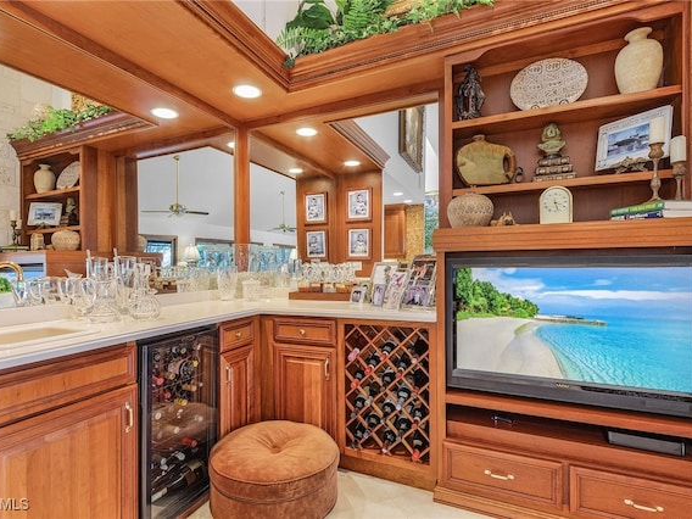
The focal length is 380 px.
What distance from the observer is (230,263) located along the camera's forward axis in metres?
2.91

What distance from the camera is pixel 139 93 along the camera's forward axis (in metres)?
2.23

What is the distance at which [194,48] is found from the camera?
1951mm

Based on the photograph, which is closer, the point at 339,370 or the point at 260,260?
the point at 339,370

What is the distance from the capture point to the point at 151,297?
6.24ft

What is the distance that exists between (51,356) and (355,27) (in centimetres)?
220

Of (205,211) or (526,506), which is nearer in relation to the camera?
(526,506)

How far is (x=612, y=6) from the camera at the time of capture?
1.76 m

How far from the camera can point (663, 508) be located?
1.56 m

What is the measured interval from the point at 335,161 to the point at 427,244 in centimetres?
112

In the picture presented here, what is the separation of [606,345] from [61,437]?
7.17 ft

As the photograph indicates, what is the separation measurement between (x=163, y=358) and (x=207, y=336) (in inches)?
9.8

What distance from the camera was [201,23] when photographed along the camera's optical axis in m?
1.75

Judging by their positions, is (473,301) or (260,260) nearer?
(473,301)

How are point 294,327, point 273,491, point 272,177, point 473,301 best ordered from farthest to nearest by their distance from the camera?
point 272,177, point 294,327, point 473,301, point 273,491

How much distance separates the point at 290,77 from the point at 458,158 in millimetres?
1183

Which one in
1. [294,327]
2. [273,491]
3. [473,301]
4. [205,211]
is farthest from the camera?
[205,211]

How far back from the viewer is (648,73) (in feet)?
5.96

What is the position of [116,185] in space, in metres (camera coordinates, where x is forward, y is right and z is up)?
(2.18, -1.35, 0.43)

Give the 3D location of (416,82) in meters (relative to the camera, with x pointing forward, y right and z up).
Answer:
(2.40, 0.44, 1.12)

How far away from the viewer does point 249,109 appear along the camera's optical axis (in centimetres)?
275

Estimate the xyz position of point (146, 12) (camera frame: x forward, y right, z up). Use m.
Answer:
(1.67, -0.90, 1.11)

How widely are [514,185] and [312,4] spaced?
5.75 feet
